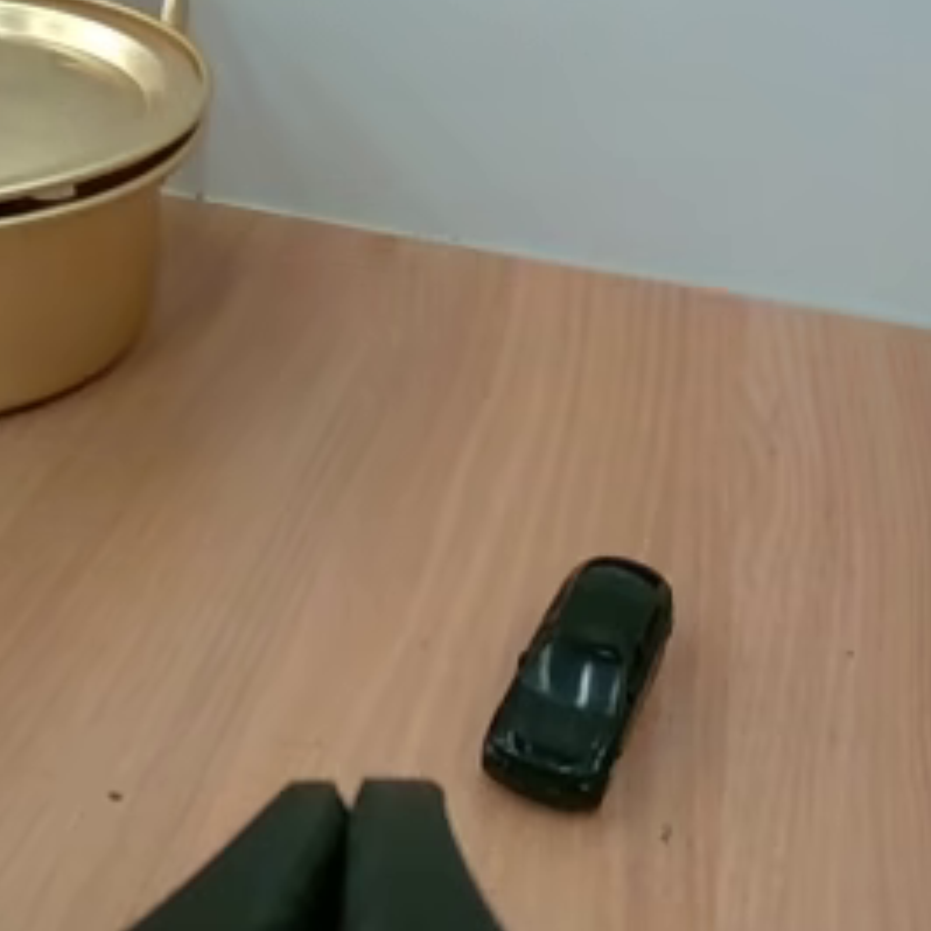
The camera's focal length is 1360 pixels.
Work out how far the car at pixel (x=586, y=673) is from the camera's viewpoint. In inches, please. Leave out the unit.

11.4

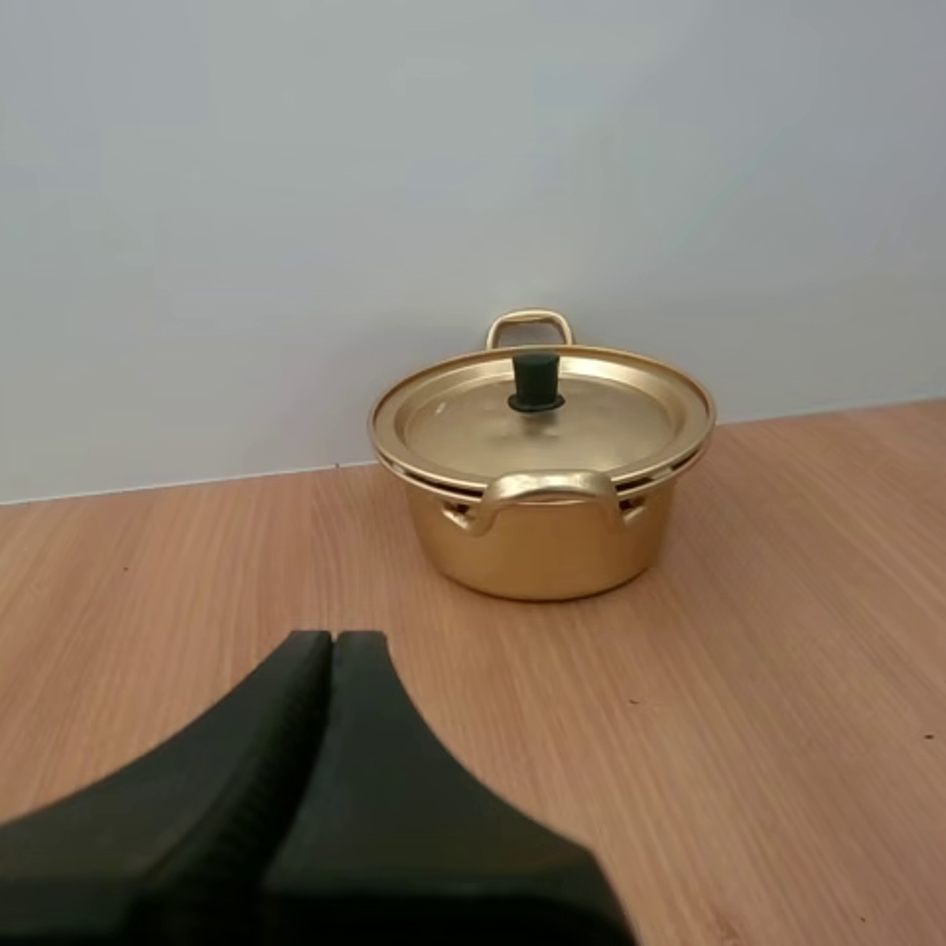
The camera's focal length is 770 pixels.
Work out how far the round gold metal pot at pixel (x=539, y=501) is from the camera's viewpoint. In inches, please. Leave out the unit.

12.3

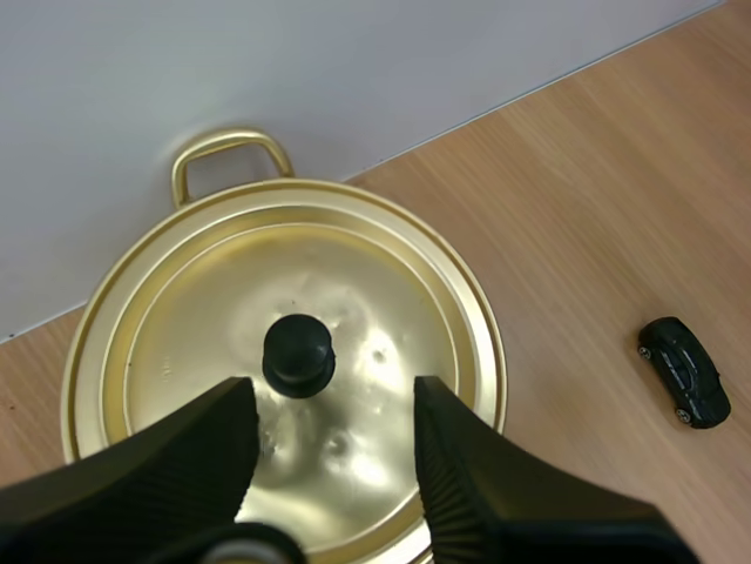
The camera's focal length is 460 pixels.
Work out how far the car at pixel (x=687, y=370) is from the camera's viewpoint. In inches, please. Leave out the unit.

10.6

